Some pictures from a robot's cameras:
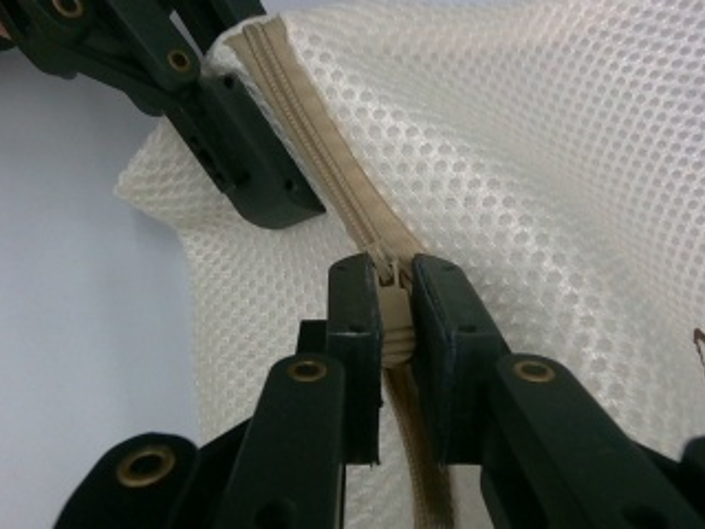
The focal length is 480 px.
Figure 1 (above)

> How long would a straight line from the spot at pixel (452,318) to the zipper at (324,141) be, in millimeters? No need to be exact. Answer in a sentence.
The distance from the spot at pixel (452,318) to the zipper at (324,141) is 42 mm.
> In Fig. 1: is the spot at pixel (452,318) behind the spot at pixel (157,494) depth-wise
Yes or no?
yes
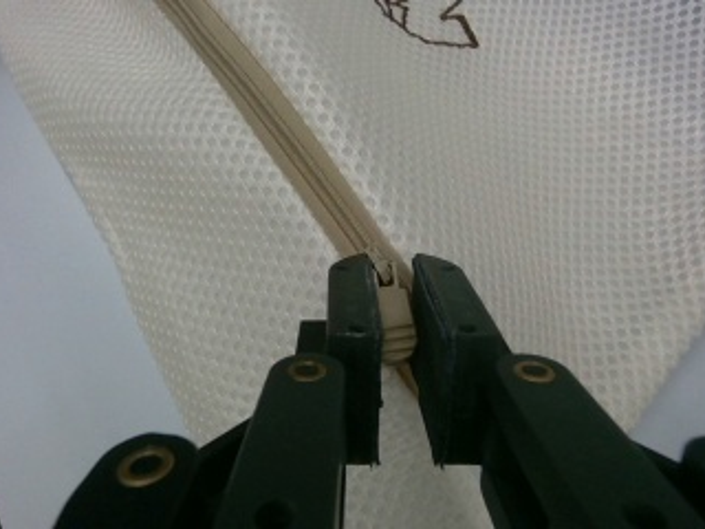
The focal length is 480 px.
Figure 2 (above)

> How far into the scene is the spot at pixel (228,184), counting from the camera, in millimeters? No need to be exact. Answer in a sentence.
The camera's distance to the spot at pixel (228,184) comes out to 109 mm.
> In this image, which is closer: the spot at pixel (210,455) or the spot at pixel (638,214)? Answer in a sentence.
Comparing the spot at pixel (210,455) with the spot at pixel (638,214), the nearer to the camera is the spot at pixel (210,455).
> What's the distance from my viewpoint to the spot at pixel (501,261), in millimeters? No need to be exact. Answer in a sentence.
The scene depth at the spot at pixel (501,261) is 140 mm.
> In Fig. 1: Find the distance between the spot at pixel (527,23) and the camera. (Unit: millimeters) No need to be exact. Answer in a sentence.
The spot at pixel (527,23) sits 156 mm from the camera.
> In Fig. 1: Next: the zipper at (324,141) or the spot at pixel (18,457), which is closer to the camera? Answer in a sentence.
Between the spot at pixel (18,457) and the zipper at (324,141), the nearer to the camera turns out to be the zipper at (324,141).
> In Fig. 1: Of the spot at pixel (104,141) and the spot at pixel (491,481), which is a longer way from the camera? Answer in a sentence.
Between the spot at pixel (491,481) and the spot at pixel (104,141), the one that lies farther from the camera is the spot at pixel (104,141).
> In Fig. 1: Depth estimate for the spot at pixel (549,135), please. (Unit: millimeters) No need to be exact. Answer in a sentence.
The camera is separated from the spot at pixel (549,135) by 149 mm.
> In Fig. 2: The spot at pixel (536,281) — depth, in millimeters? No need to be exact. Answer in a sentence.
The camera sees the spot at pixel (536,281) at a depth of 144 mm.
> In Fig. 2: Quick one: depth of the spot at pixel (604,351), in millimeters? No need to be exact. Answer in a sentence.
Measured from the camera, the spot at pixel (604,351) is 137 mm away.
